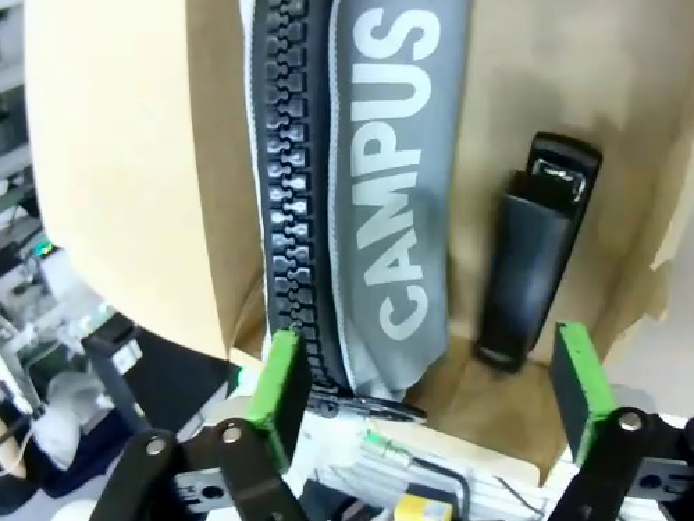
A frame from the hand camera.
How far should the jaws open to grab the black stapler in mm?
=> 34 mm or so.
